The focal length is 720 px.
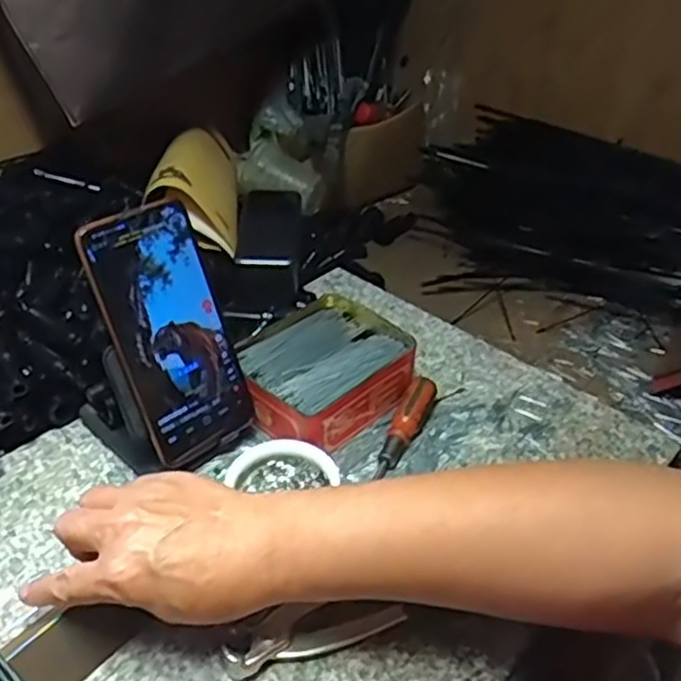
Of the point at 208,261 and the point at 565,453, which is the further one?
the point at 208,261

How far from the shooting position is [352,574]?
34.8cm

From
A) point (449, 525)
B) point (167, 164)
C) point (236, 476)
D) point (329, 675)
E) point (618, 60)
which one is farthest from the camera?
point (618, 60)

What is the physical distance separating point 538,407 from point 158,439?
11.45 inches

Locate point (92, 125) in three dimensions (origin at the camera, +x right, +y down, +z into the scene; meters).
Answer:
(-0.240, -0.208, 0.695)

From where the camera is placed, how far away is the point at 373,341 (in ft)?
1.887

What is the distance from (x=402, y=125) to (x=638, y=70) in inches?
10.63

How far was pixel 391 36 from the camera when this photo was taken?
921 mm

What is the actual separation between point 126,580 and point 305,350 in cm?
24.4

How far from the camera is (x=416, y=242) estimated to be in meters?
0.831

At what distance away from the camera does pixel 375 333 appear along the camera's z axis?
587mm

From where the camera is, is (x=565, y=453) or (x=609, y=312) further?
(x=609, y=312)

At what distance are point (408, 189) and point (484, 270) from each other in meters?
0.178

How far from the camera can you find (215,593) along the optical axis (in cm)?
35.3

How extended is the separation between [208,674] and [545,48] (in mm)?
776

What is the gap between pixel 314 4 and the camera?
2.558 ft

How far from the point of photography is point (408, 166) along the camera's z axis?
2.940 feet

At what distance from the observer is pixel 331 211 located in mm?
856

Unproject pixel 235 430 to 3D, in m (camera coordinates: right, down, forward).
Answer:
(-0.075, 0.065, 0.514)

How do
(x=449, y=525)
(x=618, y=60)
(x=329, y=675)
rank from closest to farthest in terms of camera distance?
(x=449, y=525) → (x=329, y=675) → (x=618, y=60)

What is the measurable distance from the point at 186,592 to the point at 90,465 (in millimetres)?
197

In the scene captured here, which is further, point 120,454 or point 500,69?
point 500,69

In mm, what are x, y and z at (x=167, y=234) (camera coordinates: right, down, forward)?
(-114, -70, 474)
